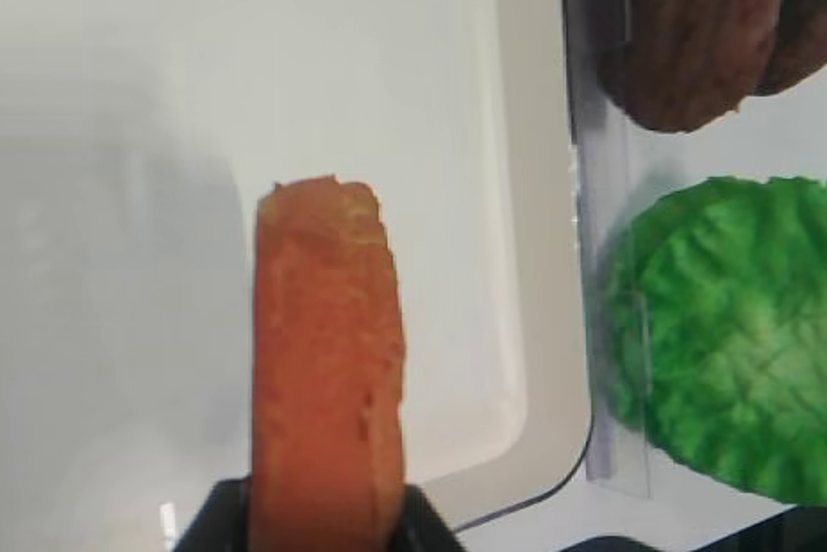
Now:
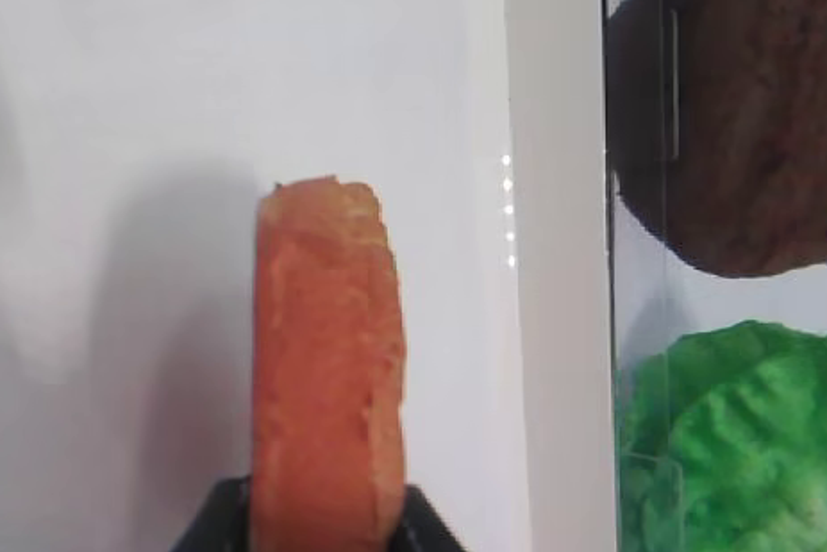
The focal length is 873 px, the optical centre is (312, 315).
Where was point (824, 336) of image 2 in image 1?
[764, 183]
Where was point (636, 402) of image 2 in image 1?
[621, 251]
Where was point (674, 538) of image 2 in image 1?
[643, 361]
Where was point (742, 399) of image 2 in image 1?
[696, 238]
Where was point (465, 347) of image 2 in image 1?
[460, 193]
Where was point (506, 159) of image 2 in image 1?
[494, 49]
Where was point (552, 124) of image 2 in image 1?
[526, 18]
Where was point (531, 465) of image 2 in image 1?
[523, 293]
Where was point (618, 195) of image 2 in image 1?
[594, 77]
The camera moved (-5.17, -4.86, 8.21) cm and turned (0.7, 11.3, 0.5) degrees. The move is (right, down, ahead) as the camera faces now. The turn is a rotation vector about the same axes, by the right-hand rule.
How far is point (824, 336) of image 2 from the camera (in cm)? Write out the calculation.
Match in image 1: (764, 183)
Lens distortion: small
Without the rotation = (764, 183) rotated by (-0.7, -11.3, -0.5) degrees = (562, 201)
Parallax in x = 562 - 824 = -262 px
Pixels from centre = 562 - 312 = 250 px
Depth = (focal length * move right - pixels from centre * move ahead) / parallax = (873 * (-5.17) - 250 * 8.21) / (-262) = (-4513.41 - 2052.5) / (-262) = -6565.91 / (-262) = 25.1 cm
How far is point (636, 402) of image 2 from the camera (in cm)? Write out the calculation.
Match in image 1: (621, 251)
Lens distortion: small
Without the rotation = (621, 251) rotated by (-0.7, -11.3, -0.5) degrees = (437, 263)
Parallax in x = 437 - 636 = -199 px
Pixels from centre = 437 - 312 = 125 px
Depth = (focal length * move right - pixels from centre * move ahead) / parallax = (873 * (-5.17) - 125 * 8.21) / (-199) = (-4513.41 - 1026.25) / (-199) = -5539.66 / (-199) = 27.8 cm
